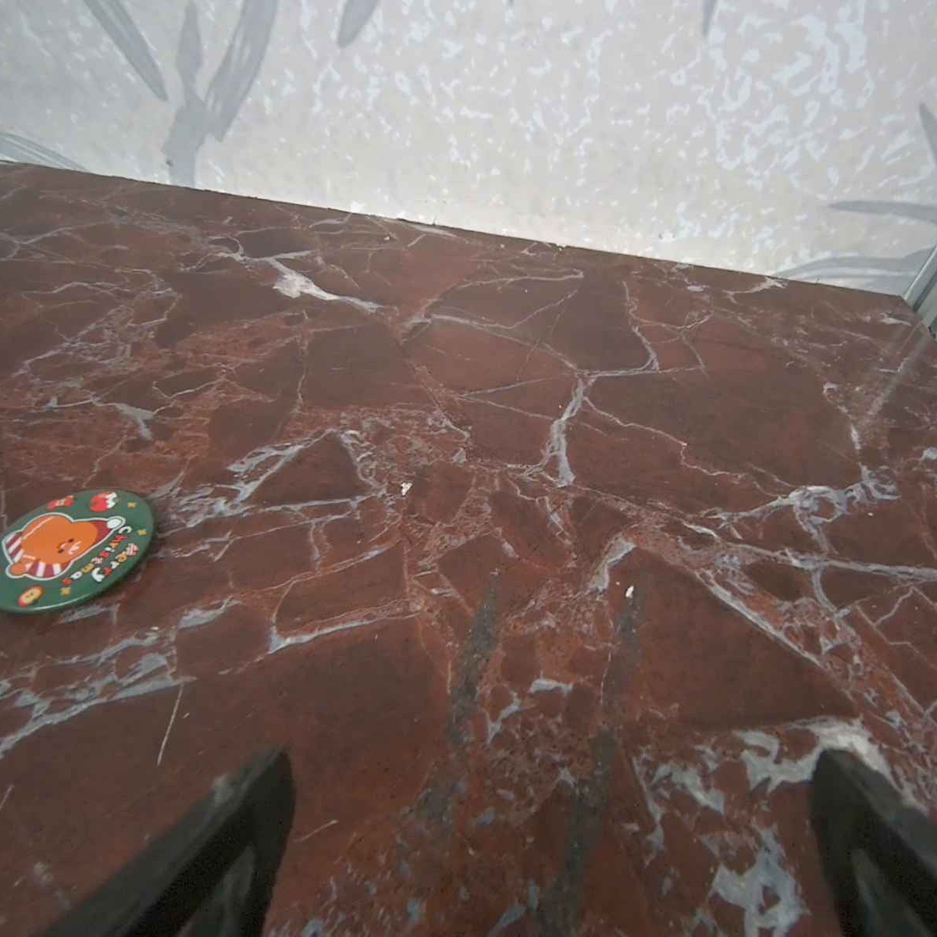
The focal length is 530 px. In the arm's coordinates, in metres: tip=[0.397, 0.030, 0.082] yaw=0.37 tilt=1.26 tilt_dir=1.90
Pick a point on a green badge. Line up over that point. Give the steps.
Green badge: at (77, 541)
Spot straight below the gripper: (505, 871)
Offset right in the picture ≈ -0.154 m
Offset up in the picture ≈ 0.084 m
Picture right, in the arm's axes = (cos(yaw), sin(yaw)) = (cos(0.37), sin(0.37)) = (0.932, 0.362)
Picture up, in the arm's axes = (-sin(yaw), cos(yaw)) = (-0.362, 0.932)
Move = offset right · picture right + offset up · picture up = -0.154 · (0.932, 0.362) + 0.084 · (-0.362, 0.932) = (-0.174, 0.023) m
Target = tip + move = (0.397, 0.030) + (-0.174, 0.023) = (0.223, 0.053) m
Distance to move = √((-0.174)² + 0.023²) = 0.176 m
Lined up to begin with (within 0.02 m)? 0.176 ≥ 0.02, so no
